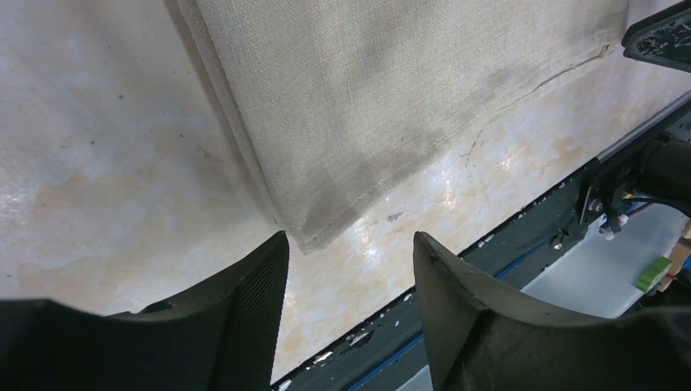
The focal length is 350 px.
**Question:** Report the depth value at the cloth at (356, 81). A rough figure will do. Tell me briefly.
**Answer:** Around 16 cm.

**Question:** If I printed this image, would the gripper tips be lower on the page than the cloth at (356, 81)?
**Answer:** Yes.

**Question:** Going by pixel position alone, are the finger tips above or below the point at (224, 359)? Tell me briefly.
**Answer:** In the camera image, the finger tips are above the point at (224, 359).

